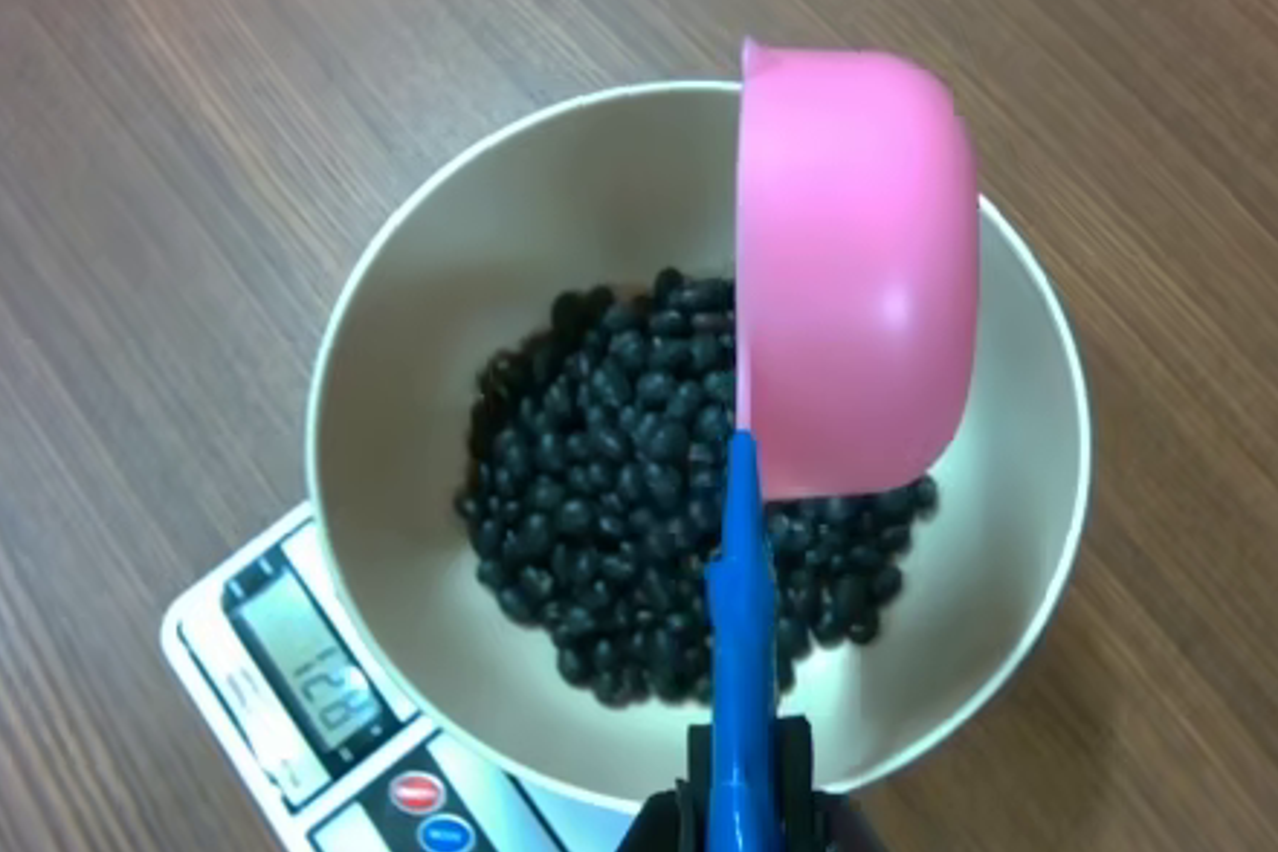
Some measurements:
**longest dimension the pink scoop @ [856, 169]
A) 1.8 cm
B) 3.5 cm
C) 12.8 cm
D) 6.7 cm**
D

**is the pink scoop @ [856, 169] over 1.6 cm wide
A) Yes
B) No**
A

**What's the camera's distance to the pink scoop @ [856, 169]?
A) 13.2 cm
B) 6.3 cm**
A

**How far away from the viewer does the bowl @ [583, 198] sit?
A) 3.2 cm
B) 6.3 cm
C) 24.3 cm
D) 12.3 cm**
C

